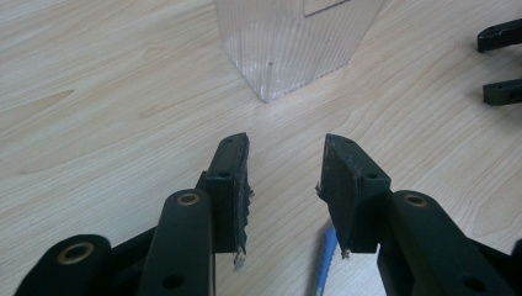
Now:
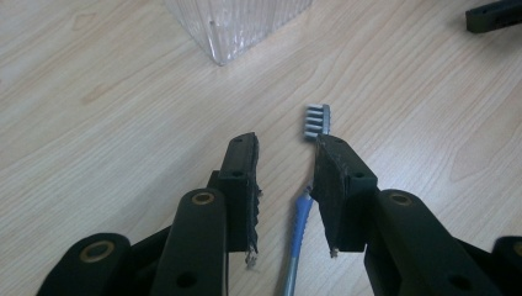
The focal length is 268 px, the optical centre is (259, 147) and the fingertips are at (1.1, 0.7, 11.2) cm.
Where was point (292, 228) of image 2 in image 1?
[318, 257]
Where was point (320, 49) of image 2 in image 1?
[353, 101]
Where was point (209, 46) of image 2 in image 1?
[260, 83]
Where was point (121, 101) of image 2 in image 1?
[173, 121]
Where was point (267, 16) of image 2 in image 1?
[309, 68]
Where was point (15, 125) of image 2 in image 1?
[77, 128]
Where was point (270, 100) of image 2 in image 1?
[306, 138]
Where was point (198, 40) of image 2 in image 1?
[249, 78]
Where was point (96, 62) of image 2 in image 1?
[157, 85]
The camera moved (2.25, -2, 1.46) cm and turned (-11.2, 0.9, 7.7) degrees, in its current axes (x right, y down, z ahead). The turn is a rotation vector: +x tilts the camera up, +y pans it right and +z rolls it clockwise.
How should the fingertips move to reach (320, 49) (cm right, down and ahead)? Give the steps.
Same point in image 1: (353, 101)
Lens distortion: small
With the camera's turn undone = (353, 101) rotated by (11.2, -0.9, -7.7) degrees = (343, 32)
Parallax in x = 343 - 320 = 23 px
Pixels from centre = 343 - 259 = 84 px
Depth = (focal length * move right - pixels from centre * move ahead) / parallax = (268 * 2.25 - 84 * 1.46) / 23 = (603 - 122.64) / 23 = 480.36 / 23 = 20.9 cm
Right of the camera = (x - centre x) * depth / focal length = (320 - 259) * 20.9 / 268 = 4.8 cm
Down from the camera = (y - centre y) * depth / focal length = (49 - 147) * 20.9 / 268 = -7.6 cm
From the fingertips = (right, down, depth) - fingertips = (4.8, -7.6, 20.9) - (1.1, 0.7, 11.2) = (3.7, -8.3, 9.7) cm
If I closed now, would that point be between the fingertips? no
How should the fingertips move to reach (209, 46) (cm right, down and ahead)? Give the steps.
Same point in image 1: (260, 83)
Lens distortion: small
With the camera's turn undone = (260, 83) rotated by (11.2, -0.9, -7.7) degrees = (243, 25)
Parallax in x = 243 - 209 = 34 px
Pixels from centre = 243 - 259 = -16 px
Depth = (focal length * move right - pixels from centre * move ahead) / parallax = (268 * 2.25 - (-16) * 1.46) / 34 = (603 - (-23.36)) / 34 = 626.36 / 34 = 18.4 cm
Right of the camera = (x - centre x) * depth / focal length = (209 - 259) * 18.4 / 268 = -3.4 cm
Down from the camera = (y - centre y) * depth / focal length = (46 - 147) * 18.4 / 268 = -6.9 cm
From the fingertips = (right, down, depth) - fingertips = (-3.4, -6.9, 18.4) - (1.1, 0.7, 11.2) = (-4.5, -7.6, 7.2) cm
If I closed now, would that point be between the fingertips? no
